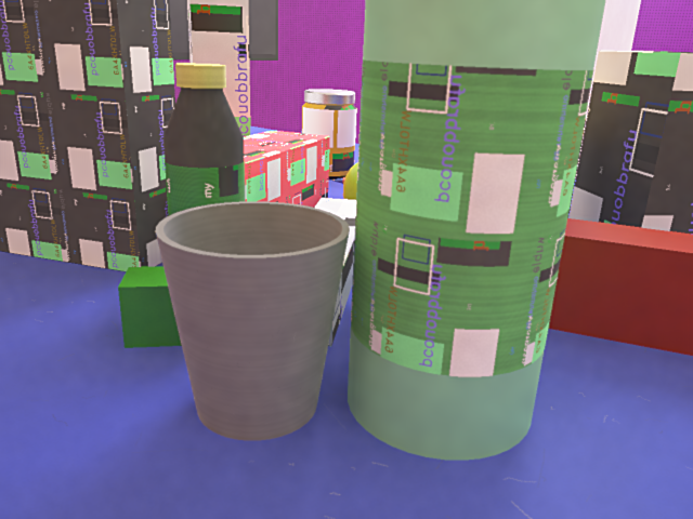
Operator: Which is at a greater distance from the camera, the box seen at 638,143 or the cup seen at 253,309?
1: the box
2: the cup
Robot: 1
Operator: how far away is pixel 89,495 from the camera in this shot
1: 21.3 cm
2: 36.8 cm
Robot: 1
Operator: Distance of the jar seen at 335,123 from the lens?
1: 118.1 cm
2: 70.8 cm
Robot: 2
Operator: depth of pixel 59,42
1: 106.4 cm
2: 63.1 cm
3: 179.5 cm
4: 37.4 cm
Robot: 4
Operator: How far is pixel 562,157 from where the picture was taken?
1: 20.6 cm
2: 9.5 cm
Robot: 1
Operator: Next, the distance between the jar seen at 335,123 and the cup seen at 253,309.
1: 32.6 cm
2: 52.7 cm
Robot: 2
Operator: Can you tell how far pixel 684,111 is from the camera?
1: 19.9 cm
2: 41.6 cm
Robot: 2
